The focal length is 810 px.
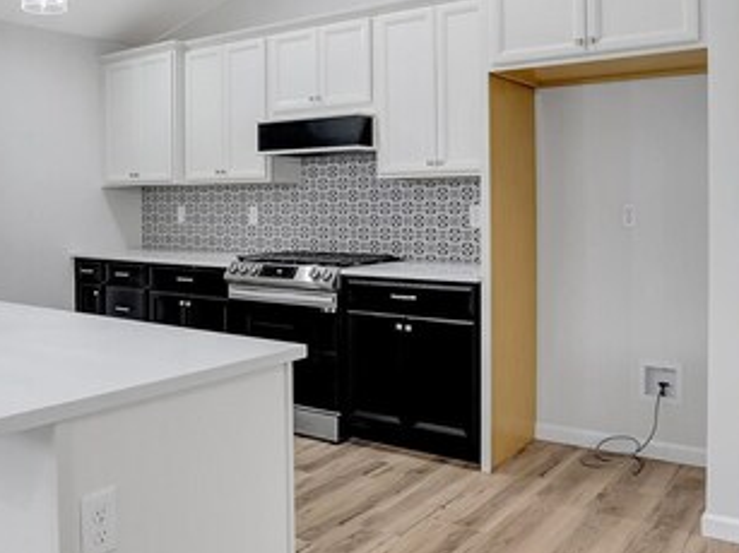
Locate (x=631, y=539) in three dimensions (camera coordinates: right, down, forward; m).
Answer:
(0.93, 0.93, 3.05)

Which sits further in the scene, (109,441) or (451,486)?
(451,486)

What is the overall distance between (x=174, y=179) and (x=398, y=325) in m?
2.01

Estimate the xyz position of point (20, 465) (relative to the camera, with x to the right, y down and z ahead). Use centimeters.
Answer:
(-66, 35, 152)

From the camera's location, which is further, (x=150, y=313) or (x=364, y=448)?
(x=150, y=313)

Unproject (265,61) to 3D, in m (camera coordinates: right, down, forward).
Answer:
(-0.61, -1.27, 4.61)

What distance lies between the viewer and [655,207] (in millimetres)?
3825

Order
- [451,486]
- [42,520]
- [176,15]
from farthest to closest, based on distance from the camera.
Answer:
[176,15], [451,486], [42,520]

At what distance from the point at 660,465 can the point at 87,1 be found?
4095 mm

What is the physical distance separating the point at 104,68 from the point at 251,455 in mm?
4241

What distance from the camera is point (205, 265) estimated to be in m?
4.55

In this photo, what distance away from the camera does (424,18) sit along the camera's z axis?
13.0 ft

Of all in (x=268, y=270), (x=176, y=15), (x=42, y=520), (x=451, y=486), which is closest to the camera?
(x=42, y=520)

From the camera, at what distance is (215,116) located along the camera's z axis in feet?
16.0

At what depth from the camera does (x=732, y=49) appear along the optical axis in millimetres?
2851

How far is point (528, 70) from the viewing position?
3692 mm

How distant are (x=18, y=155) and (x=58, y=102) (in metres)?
0.48

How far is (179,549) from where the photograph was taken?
170 cm

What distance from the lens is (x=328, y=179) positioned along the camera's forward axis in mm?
4779

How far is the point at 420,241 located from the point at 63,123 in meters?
2.56

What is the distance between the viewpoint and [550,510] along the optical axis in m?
3.30

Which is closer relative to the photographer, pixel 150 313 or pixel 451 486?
pixel 451 486

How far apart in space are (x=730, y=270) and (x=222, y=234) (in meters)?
3.32
